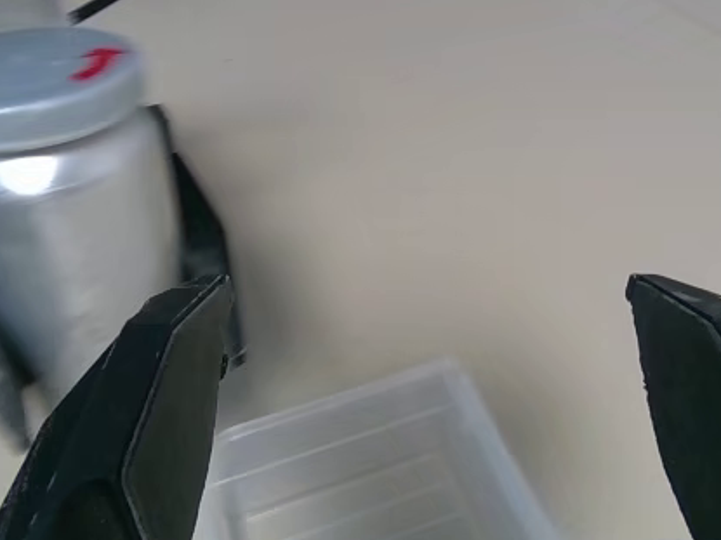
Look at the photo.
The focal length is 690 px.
how about the spot at (384, 480), is it farther than 400 mm from the camera
Reply YES or NO.

NO

What is the direct line distance between the spot at (320, 506) and the box located at (367, 487)? In mm, please. Number only.

19

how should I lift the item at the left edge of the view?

Grip it around the middle of its sides and keep it upright in case it isn't sealed.

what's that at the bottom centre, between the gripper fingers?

a clear plastic bin

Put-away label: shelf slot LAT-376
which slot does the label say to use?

LAT-376

Need the closer of the spot at (25, 504) and the box located at (367, 487) to the camera.

spot at (25, 504)

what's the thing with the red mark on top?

It's a silvery, lidded jar or canister.

